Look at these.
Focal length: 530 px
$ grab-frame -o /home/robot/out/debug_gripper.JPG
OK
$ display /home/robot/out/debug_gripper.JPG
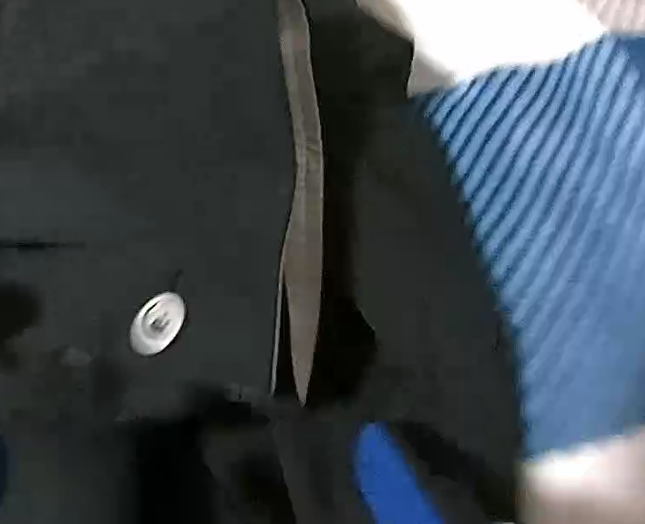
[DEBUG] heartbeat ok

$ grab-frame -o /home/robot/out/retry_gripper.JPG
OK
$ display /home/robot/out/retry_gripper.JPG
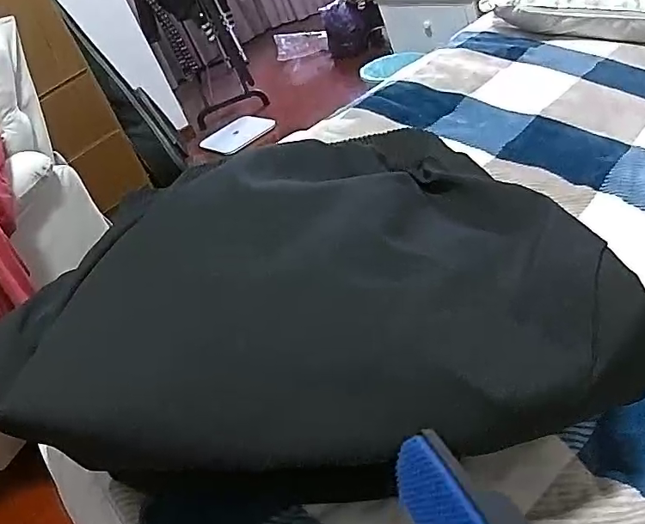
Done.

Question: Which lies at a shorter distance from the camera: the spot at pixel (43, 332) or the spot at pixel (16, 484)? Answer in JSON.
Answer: {"answer": "spot at pixel (43, 332)"}

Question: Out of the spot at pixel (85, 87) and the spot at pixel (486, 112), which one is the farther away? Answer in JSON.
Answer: {"answer": "spot at pixel (85, 87)"}

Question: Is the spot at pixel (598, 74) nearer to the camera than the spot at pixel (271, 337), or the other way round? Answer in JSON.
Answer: {"answer": "spot at pixel (271, 337)"}

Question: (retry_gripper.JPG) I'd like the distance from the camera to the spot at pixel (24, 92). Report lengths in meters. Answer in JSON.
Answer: {"answer_m": 1.039}

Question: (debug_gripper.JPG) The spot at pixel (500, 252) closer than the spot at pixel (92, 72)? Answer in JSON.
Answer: {"answer": true}

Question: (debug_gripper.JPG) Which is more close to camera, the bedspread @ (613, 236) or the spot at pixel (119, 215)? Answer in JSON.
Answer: {"answer": "bedspread @ (613, 236)"}

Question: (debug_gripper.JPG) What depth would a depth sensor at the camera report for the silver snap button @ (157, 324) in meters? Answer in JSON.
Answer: {"answer_m": 0.147}

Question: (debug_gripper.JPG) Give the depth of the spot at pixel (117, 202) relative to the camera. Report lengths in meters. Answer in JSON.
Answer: {"answer_m": 0.172}

